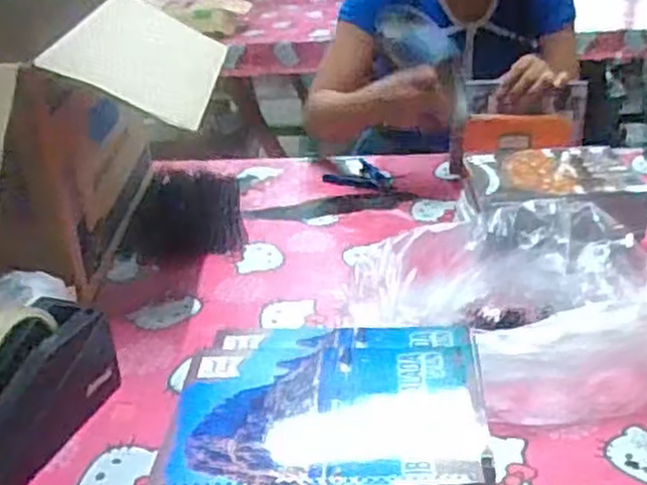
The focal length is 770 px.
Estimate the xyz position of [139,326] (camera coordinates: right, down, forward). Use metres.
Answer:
(-0.209, 0.096, 0.893)

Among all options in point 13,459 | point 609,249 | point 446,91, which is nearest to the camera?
point 13,459

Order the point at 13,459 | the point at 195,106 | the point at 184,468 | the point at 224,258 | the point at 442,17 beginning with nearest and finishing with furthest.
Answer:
1. the point at 184,468
2. the point at 13,459
3. the point at 195,106
4. the point at 224,258
5. the point at 442,17

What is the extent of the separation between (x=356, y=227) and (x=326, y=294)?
0.182 m

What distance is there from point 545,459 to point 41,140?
618 millimetres

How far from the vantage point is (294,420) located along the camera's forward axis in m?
0.505

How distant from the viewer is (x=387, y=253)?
2.704ft

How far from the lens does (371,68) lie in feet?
4.433

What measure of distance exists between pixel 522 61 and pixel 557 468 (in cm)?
70.2

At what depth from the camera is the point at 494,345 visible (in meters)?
0.692

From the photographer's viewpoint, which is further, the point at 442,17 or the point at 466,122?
the point at 442,17

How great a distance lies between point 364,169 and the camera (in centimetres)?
127.8

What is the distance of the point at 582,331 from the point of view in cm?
68.9

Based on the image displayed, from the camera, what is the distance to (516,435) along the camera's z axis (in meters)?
0.697

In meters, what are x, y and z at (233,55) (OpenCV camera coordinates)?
(-0.264, -0.555, 2.323)

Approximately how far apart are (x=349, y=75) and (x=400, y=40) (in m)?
0.215

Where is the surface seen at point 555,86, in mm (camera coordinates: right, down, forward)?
(353, -238, 1154)

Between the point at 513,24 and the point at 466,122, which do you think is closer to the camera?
the point at 466,122

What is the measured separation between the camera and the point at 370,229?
3.557 feet

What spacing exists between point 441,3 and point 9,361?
96.4cm

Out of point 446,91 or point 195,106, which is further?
point 446,91

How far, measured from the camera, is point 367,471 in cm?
45.0

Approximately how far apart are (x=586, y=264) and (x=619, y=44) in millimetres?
1713
